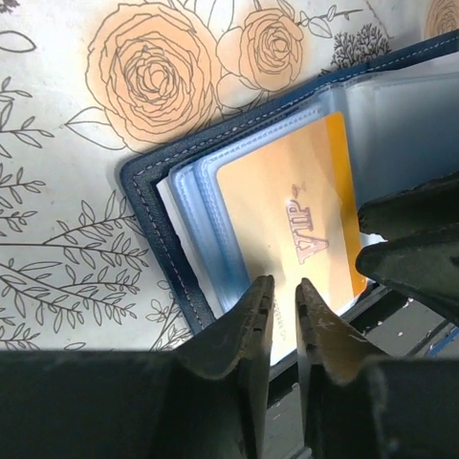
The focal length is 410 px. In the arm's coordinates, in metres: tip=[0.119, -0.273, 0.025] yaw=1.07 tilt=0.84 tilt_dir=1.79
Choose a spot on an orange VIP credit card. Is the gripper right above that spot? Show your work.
Orange VIP credit card: pixel (293, 210)
Going straight down, the gripper lands at: (256, 270)
Error right in the picture ≈ 0.008 m
Error up in the picture ≈ 0.026 m
Picture right, in the arm's axes = (cos(yaw), sin(yaw)) = (cos(1.07), sin(1.07)) = (0.480, 0.877)
Picture up, in the arm's axes = (-sin(yaw), cos(yaw)) = (-0.877, 0.480)
Move = error right × picture right + error up × picture up = 0.008 × (0.480, 0.877) + 0.026 × (-0.877, 0.480) = (-0.019, 0.019) m
New position = tip + move = (0.119, -0.273) + (-0.019, 0.019) = (0.100, -0.254) m
Length of the move = √((-0.019)² + 0.019²) = 0.027 m
Lined up (within 0.02 m)? 0.027 ≥ 0.02, so no
